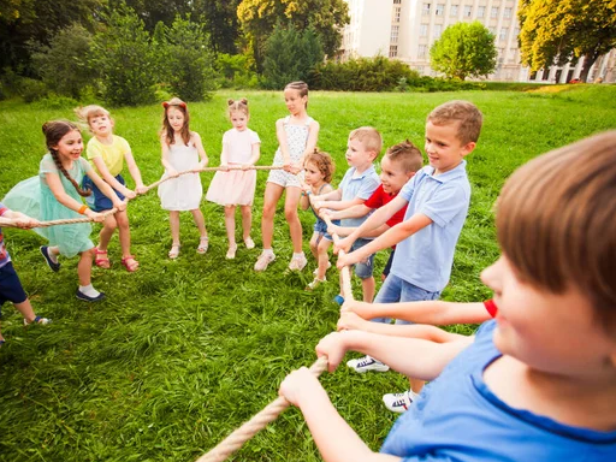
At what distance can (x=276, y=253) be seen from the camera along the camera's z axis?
5.58m

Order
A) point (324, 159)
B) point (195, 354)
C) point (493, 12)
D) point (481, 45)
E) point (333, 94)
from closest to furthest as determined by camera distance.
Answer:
point (195, 354) → point (324, 159) → point (333, 94) → point (481, 45) → point (493, 12)

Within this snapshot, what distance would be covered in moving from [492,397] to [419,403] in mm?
338

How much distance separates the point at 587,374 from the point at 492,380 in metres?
0.25

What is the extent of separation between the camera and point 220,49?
51.7 m

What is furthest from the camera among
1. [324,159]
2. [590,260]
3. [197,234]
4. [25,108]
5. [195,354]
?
[25,108]

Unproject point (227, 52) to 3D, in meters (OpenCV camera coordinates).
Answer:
(-11.26, -25.09, 52.55)

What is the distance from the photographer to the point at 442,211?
2543 millimetres

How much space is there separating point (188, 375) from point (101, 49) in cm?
1867

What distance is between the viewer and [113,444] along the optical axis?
2.75 meters

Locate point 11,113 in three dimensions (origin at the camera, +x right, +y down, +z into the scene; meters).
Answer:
(-11.94, -4.72, 15.00)

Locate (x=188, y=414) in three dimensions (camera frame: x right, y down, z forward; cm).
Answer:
(-95, 145, 298)

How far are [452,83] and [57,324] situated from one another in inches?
1749

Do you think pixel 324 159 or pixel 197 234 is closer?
pixel 324 159

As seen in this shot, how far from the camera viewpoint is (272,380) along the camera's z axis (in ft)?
10.9

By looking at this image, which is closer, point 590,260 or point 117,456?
point 590,260

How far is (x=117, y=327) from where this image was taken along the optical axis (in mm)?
3873

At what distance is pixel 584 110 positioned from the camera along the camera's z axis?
17325mm

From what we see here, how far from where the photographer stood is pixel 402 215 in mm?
3443

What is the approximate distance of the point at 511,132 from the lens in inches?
505

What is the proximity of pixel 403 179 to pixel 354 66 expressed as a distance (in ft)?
129

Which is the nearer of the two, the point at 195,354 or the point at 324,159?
the point at 195,354

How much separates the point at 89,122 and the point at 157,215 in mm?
2428
